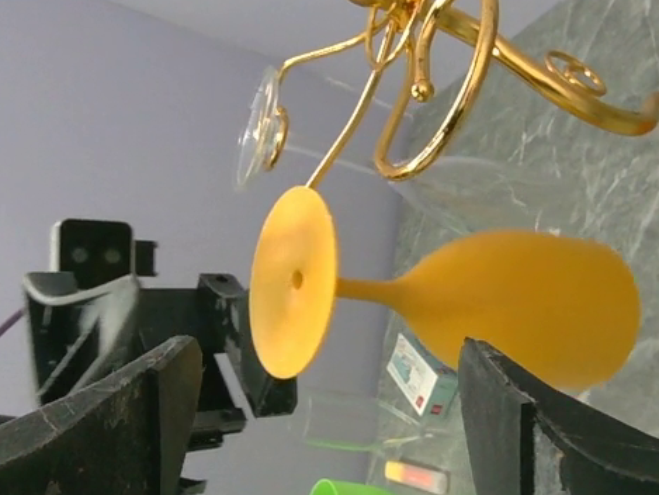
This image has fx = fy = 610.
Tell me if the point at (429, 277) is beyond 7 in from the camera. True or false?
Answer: True.
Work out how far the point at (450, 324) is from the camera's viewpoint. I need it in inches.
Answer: 10.3 in.
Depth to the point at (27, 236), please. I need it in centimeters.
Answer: 76.4 cm.
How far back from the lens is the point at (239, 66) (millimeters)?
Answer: 912 mm.
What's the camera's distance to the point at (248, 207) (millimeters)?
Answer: 874 mm.
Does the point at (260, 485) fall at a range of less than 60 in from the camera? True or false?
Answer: True.
